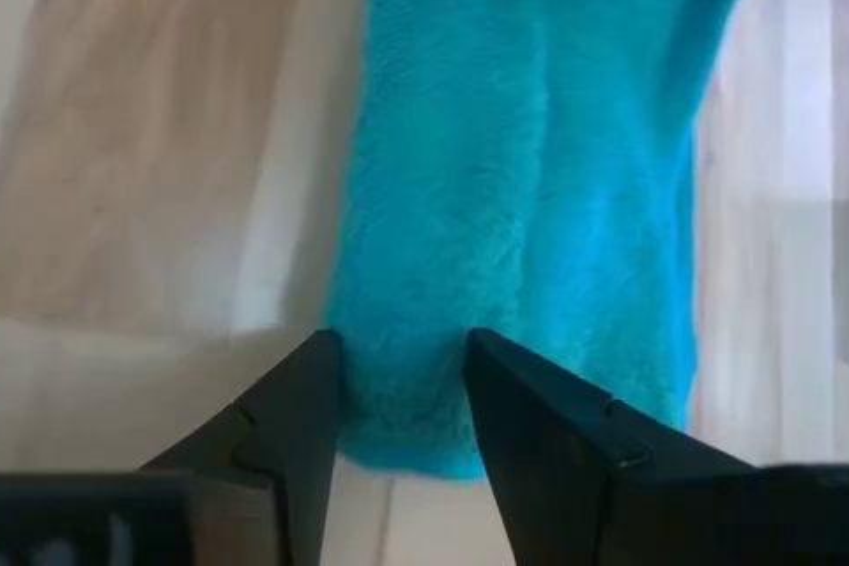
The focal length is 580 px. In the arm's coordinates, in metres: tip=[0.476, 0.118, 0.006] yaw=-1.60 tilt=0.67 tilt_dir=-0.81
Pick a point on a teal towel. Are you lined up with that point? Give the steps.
Teal towel: pixel (515, 230)
Going straight down, the gripper lands at: (374, 344)
Offset right in the picture ≈ 0.037 m
Offset up in the picture ≈ 0.026 m
Picture right, in the arm's axes = (cos(yaw), sin(yaw)) = (cos(-1.60), sin(-1.60)) = (-0.029, -1.000)
Picture up, in the arm's axes = (-sin(yaw), cos(yaw)) = (1.000, -0.029)
Move = offset right × picture right + offset up × picture up = 0.037 × (-0.029, -1.000) + 0.026 × (1.000, -0.029) = (0.025, -0.038) m
Goal = tip + move = (0.476, 0.118) + (0.025, -0.038) = (0.501, 0.080) m
Length of the move = √(0.025² + (-0.038)²) = 0.045 m
Lined up (within 0.02 m)? 0.045 ≥ 0.02, so no
